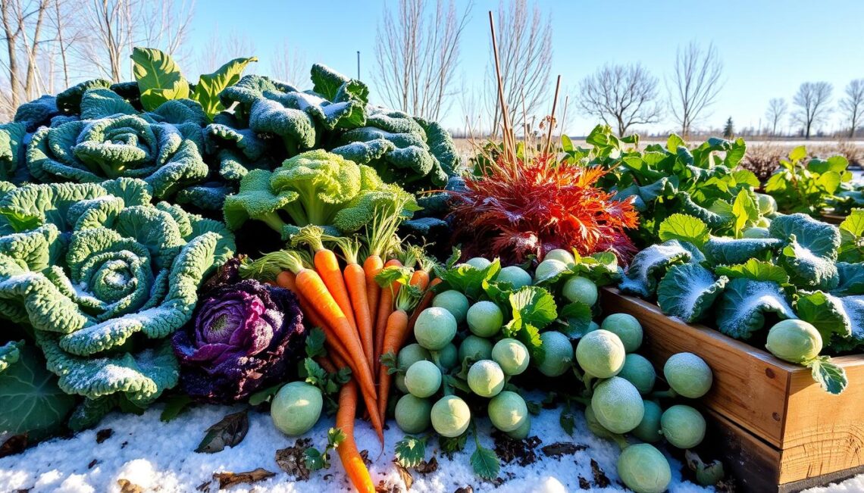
Out of the green broccoli floret and the orange carrot near (338, 330), which is closer in?
Answer: the orange carrot
Please, the length of the orange carrot near (338, 330)? In centimeters, please.
Answer: 21.3 cm
Measure the width of the orange carrot near (338, 330) from the image. In centimeters, please.
Answer: 2.5 cm
Measure longest side of the green broccoli floret. In centimeters, please.
Answer: 22.6 cm
